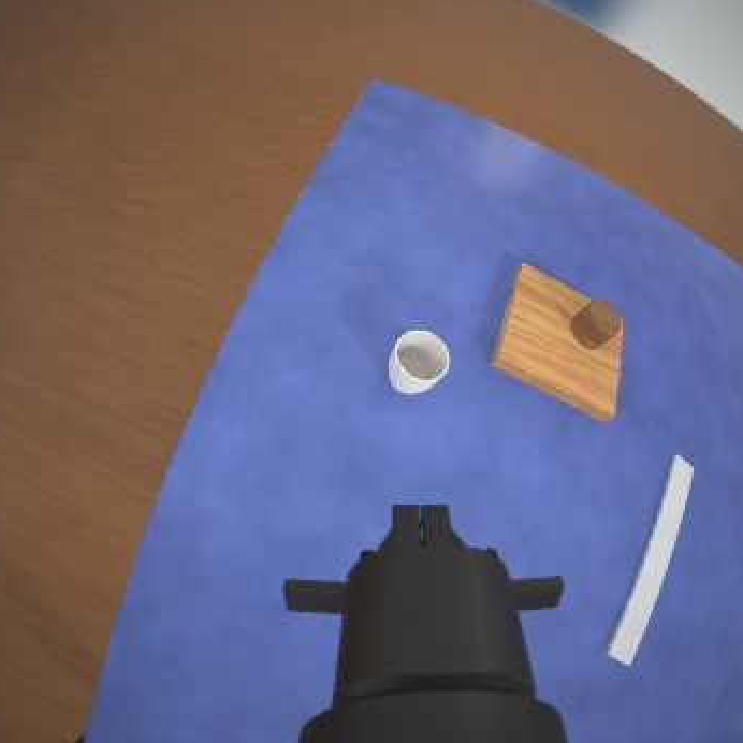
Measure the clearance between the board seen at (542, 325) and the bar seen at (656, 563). 10.8cm
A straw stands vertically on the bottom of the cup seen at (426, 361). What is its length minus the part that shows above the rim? 3.9cm
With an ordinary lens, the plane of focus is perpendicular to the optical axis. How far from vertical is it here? 63 deg
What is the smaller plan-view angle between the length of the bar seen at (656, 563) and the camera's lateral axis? 56 deg
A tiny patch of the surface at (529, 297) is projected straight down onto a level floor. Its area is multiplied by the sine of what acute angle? 90 deg
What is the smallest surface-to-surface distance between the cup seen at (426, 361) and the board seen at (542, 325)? 6.5cm
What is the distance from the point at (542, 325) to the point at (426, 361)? 13.9cm
